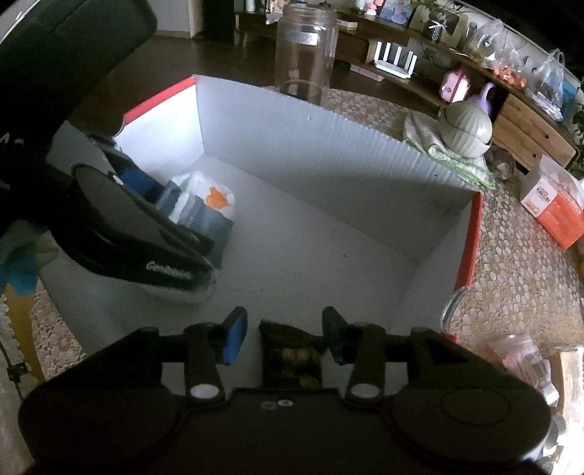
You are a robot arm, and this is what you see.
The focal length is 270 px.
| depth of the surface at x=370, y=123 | 381 mm. |
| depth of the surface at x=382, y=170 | 198 mm. |
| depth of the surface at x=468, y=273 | 121 mm. |
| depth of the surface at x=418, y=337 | 81 mm. |
